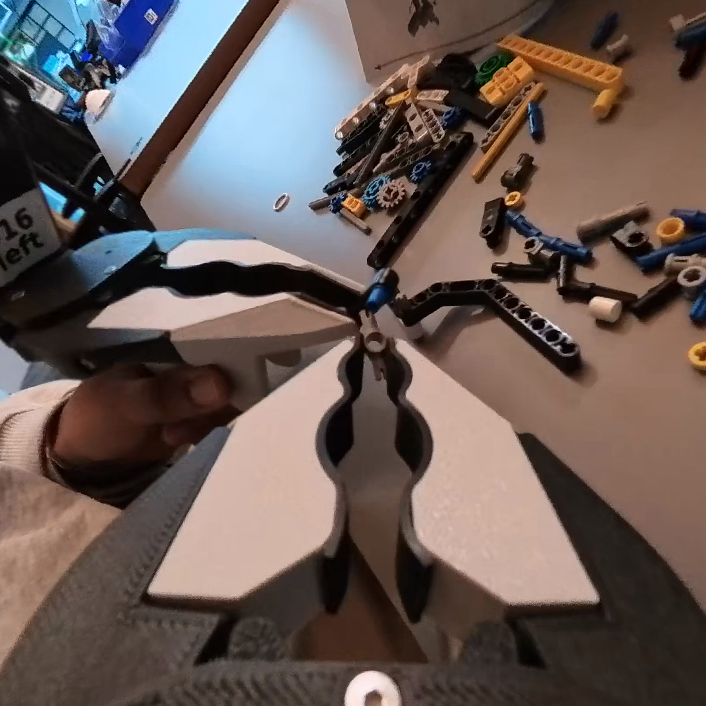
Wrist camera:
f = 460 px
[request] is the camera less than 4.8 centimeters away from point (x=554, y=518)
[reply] No
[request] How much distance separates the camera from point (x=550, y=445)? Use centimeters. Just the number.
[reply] 14.8
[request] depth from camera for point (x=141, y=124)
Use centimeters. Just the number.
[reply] 89.5
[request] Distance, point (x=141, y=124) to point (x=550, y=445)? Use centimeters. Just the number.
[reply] 97.4
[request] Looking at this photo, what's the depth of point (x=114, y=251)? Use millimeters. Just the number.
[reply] 222
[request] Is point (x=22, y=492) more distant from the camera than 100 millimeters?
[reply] Yes
